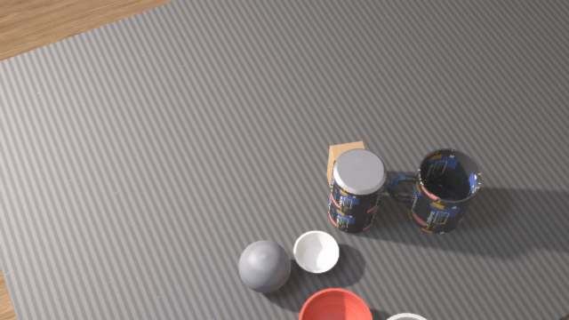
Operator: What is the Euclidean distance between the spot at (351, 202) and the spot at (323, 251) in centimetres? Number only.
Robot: 10
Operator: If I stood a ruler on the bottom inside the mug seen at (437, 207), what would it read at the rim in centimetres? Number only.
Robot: 9
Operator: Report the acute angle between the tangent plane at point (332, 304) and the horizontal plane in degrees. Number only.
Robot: 54
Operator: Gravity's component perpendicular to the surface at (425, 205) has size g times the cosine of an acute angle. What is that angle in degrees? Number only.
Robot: 89
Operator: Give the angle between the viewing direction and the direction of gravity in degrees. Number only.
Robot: 31
